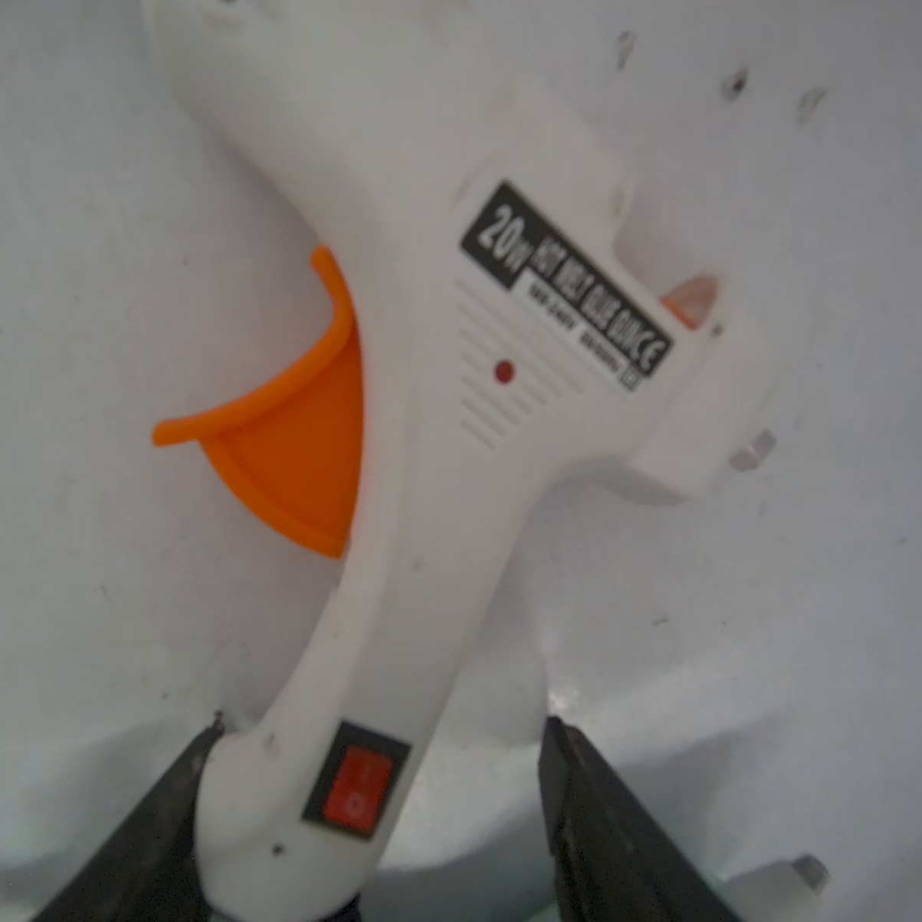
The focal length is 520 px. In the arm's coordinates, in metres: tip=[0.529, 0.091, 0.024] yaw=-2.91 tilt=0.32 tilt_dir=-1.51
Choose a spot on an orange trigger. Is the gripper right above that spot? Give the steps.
Orange trigger: pixel (286, 453)
Going straight down, the gripper lands at: (394, 740)
Error right in the image ≈ -0.018 m
Error up in the image ≈ 0.054 m
Image right, in the arm's axes = (cos(yaw), sin(yaw)) = (cos(-2.91), sin(-2.91)) = (-0.973, -0.230)
Image up, in the arm's axes = (-sin(yaw), cos(yaw)) = (0.230, -0.973)
Move = error right × image right + error up × image up = -0.018 × (-0.973, -0.230) + 0.054 × (0.230, -0.973) = (0.030, -0.048) m
Goal = tip + move = (0.529, 0.091) + (0.030, -0.048) = (0.559, 0.043) m
Length of the move = √(0.030² + (-0.048)²) = 0.057 m
Lined up (within 0.02 m)? 0.057 ≥ 0.02, so no
